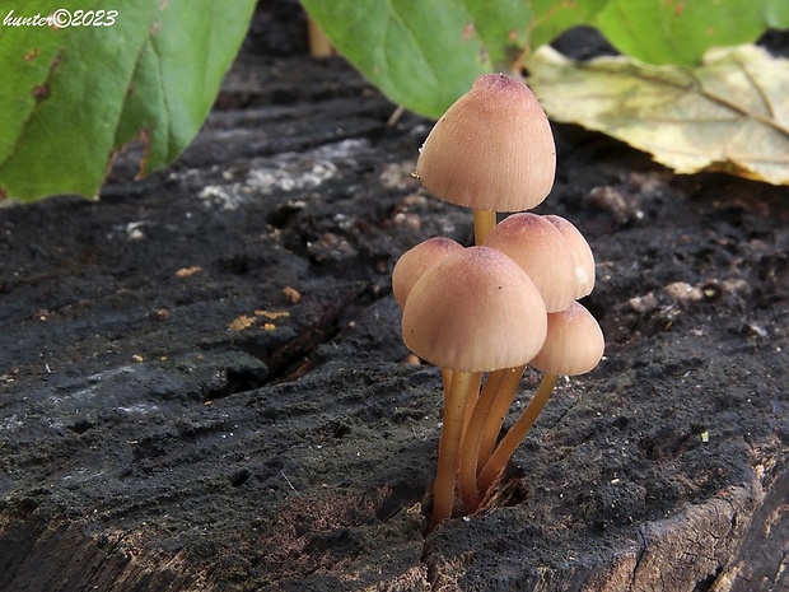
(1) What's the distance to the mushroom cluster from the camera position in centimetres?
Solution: around 15.2 cm
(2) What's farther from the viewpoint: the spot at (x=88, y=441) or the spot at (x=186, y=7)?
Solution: the spot at (x=186, y=7)
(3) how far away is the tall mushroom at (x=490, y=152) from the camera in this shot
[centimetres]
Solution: around 16.2 cm
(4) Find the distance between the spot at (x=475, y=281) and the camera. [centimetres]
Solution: around 15.2 cm
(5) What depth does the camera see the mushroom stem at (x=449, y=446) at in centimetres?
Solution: around 17.0 cm
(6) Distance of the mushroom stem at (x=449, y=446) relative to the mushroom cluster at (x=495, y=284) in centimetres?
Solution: around 2.8 cm
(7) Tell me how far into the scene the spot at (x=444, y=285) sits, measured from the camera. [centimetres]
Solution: around 15.3 cm
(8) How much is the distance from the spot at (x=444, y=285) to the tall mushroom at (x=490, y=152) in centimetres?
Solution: around 1.9 cm
